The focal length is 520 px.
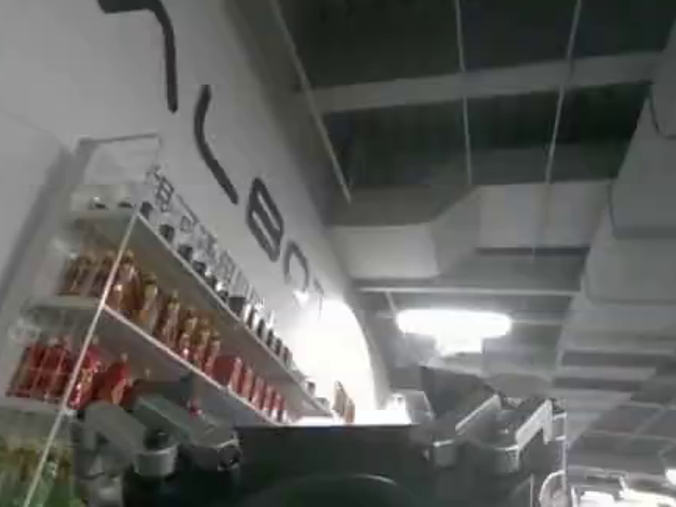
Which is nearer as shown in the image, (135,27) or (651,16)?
(135,27)

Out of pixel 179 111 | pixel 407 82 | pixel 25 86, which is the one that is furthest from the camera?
pixel 407 82

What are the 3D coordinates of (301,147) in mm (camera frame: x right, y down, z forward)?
(-334, -923, 4547)

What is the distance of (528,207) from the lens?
490.6 centimetres

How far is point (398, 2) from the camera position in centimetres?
392.1

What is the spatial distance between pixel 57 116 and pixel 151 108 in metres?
0.62

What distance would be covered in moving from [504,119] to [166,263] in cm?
351.9

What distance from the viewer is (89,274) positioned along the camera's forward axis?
5.414 ft

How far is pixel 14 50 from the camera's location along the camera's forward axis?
5.634 ft

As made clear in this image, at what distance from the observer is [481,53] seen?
3681 mm

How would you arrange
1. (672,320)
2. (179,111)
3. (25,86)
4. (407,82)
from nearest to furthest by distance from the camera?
(25,86)
(179,111)
(407,82)
(672,320)

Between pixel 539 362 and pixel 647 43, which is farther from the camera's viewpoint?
pixel 539 362

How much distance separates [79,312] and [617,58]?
11.233 feet

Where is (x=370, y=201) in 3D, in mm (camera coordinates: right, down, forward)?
(290, -498, 5018)

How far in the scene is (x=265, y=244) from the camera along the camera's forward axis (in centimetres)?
370.4

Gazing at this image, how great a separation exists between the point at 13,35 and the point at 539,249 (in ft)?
16.90

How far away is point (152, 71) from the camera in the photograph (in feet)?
8.17

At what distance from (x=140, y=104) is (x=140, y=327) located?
1177mm

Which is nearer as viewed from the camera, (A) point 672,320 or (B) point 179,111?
(B) point 179,111

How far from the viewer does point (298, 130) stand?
4.48 m

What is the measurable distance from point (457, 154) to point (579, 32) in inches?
65.13

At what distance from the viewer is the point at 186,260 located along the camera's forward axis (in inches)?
79.12

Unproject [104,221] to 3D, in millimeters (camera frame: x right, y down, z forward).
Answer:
(-805, -110, 1707)
